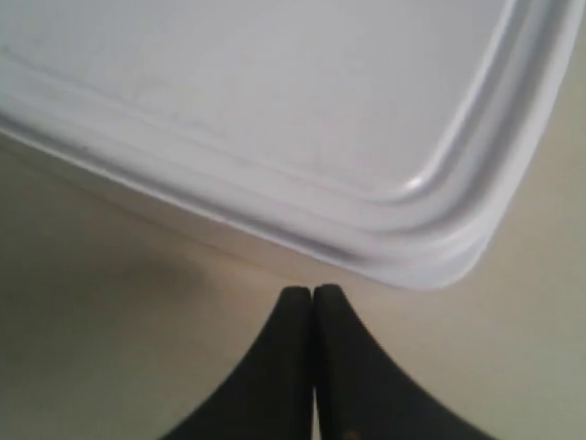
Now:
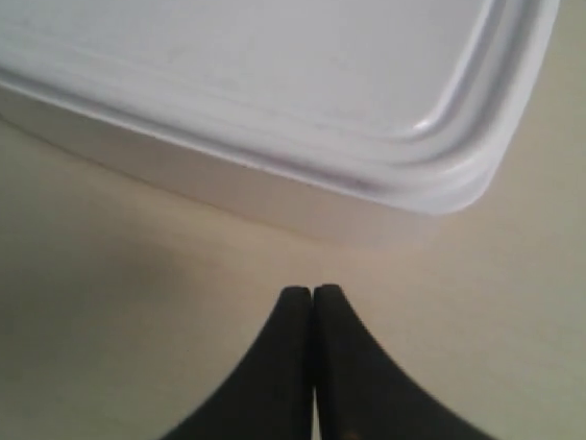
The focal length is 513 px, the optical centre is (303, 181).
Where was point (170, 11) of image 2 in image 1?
out of view
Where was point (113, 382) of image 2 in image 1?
[188, 301]
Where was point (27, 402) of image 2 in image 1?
[103, 320]
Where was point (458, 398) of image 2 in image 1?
[528, 322]
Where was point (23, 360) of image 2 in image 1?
[97, 280]
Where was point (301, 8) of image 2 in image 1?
out of view
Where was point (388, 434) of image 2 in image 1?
on the gripper
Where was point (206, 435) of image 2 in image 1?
on the gripper
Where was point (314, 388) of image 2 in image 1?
on the gripper
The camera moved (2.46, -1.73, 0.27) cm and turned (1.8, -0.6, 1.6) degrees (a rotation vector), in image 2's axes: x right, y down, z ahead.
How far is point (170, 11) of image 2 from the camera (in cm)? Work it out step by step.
Match in image 1: out of view, so can't triangulate
Depth ≈ 13.9 cm
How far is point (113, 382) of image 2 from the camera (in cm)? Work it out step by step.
Match in image 1: (188, 301)
Lens distortion: small
Without the rotation = (188, 301) rotated by (-1.8, 0.6, -1.6) degrees = (196, 321)
Shift in x = 196 - 113 = 83 px
Pixels from centre = 196 - 303 = -107 px
Depth = (focal length * move right - pixels from centre * move ahead) / shift = (513 * 2.46 - (-107) * 0.27) / 83 = (1261.98 - (-28.89)) / 83 = 1290.87 / 83 = 15.6 cm
